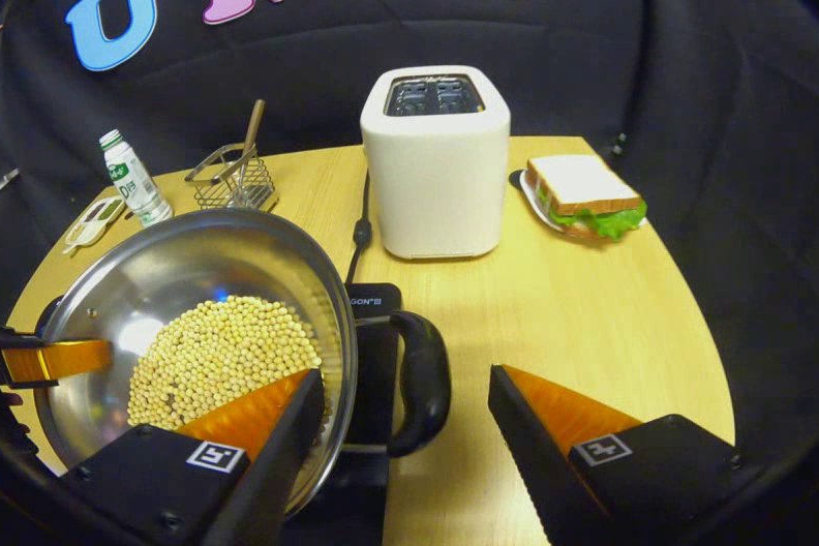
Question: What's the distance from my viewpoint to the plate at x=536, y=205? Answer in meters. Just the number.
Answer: 0.381

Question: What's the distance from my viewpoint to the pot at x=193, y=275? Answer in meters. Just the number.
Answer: 0.261

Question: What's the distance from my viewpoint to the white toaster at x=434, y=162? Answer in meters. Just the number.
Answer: 0.263

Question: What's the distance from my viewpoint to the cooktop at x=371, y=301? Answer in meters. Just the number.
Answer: 0.261

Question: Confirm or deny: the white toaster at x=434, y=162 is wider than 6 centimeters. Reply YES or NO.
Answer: YES

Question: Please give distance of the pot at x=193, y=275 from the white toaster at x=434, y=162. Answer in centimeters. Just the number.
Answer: 24.2

